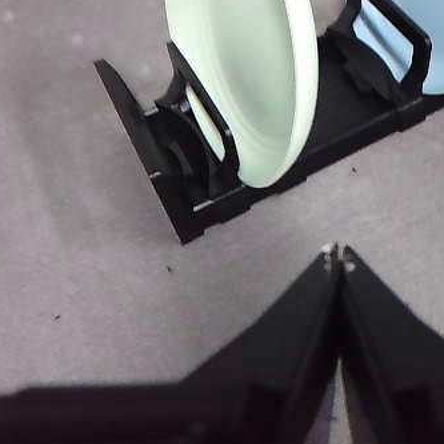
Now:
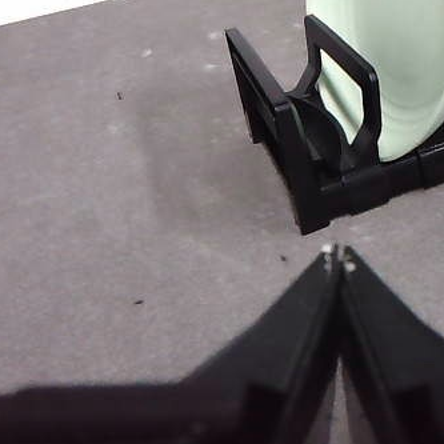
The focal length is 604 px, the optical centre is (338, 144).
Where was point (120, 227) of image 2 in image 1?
[26, 242]
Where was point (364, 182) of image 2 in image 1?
[229, 197]
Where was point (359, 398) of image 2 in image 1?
on the gripper
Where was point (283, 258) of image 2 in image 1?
[168, 268]
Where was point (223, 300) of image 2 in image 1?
[125, 311]
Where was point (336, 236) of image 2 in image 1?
[210, 244]
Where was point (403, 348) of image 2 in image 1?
on the gripper
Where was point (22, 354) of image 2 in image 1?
out of view
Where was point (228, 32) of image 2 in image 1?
[96, 63]
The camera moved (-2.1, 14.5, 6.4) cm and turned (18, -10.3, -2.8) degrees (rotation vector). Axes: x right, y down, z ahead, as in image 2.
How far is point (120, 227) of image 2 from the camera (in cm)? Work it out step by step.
In image 1: (26, 242)
Lens distortion: small
With the camera's turn undone = (26, 242) rotated by (-18, 10.3, 2.8) degrees = (121, 424)
Shift in y = 424 - 227 = 197 px
Pixels from centre = 424 - 144 = 280 px
Depth = (focal length * move down - pixels from centre * move ahead) / shift = (604 * 14.5 - 280 * 6.4) / 197 = (8758 - 1792) / 197 = 6966 / 197 = 35.4 cm
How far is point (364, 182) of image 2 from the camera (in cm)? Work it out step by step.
In image 1: (229, 197)
Lens distortion: small
With the camera's turn undone = (229, 197) rotated by (-18, 10.3, 2.8) degrees = (328, 395)
Shift in y = 395 - 182 = 213 px
Pixels from centre = 395 - 144 = 251 px
Depth = (focal length * move down - pixels from centre * move ahead) / shift = (604 * 14.5 - 251 * 6.4) / 213 = (8758 - 1606.4) / 213 = 7151.6 / 213 = 33.6 cm
